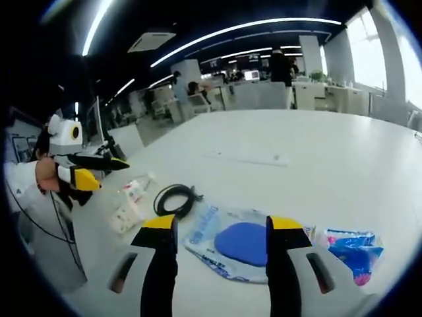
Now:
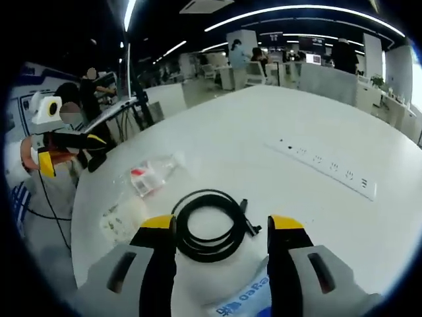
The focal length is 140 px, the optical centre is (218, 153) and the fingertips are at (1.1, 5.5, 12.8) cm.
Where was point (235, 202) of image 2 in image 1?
[195, 195]
